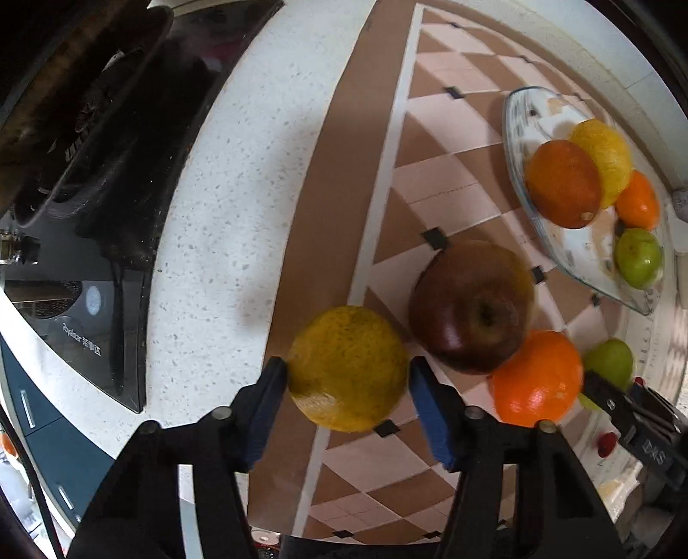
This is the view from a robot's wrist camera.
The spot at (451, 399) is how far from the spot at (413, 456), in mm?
roughly 87 millimetres

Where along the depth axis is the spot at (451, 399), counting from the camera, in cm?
roughly 8.4 centimetres

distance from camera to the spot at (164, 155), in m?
roughly 0.130 metres

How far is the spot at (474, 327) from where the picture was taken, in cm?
roughly 9.1 centimetres

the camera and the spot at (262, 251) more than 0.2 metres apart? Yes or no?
no

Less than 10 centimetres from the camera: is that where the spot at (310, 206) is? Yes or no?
no

